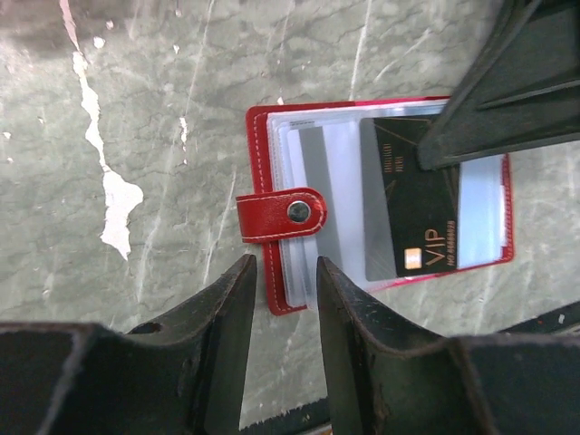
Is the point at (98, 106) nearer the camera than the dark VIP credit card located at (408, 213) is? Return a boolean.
true
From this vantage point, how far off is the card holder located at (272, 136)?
6.6 inches
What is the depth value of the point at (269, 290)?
6.9 inches
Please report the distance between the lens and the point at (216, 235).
6.7 inches
